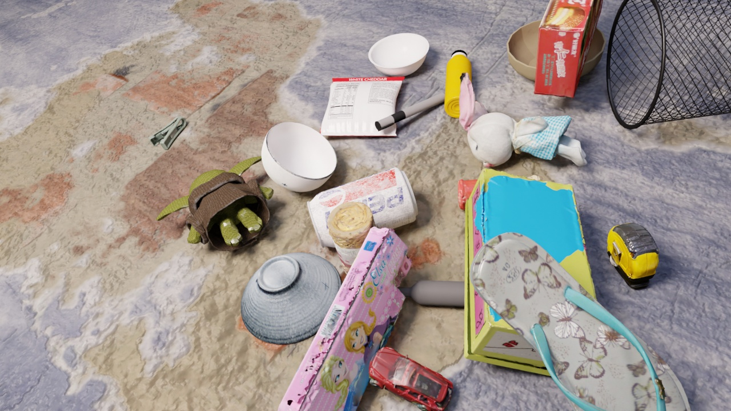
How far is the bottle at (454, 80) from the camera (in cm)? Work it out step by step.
Edges: (460, 50), (455, 118)
Real size ~ 11.5 cm
Size in the image = sqrt((460 - 455)**2 + (118 - 50)**2) = 68 px
Focal length ~ 520 px
Depth = focal length * real size / size in the image = 520 * 11.5 / 68 = 87.9 cm
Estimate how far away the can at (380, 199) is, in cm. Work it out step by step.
Edges: (312, 223), (413, 190)
Real size ~ 14.4 cm
Size in the image = sqrt((413 - 312)**2 + (223 - 190)**2) = 106 px
Depth = focal length * real size / size in the image = 520 * 14.4 / 106 = 70.6 cm
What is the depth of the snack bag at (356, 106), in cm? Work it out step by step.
Edges: (321, 133), (403, 77)
Real size ~ 17.0 cm
Size in the image = sqrt((403 - 321)**2 + (133 - 77)**2) = 99 px
Depth = focal length * real size / size in the image = 520 * 17.0 / 99 = 89.3 cm
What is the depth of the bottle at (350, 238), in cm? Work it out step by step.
Edges: (349, 201), (349, 267)
Real size ~ 8.2 cm
Size in the image = 267 - 201 = 66 px
Depth = focal length * real size / size in the image = 520 * 8.2 / 66 = 64.6 cm
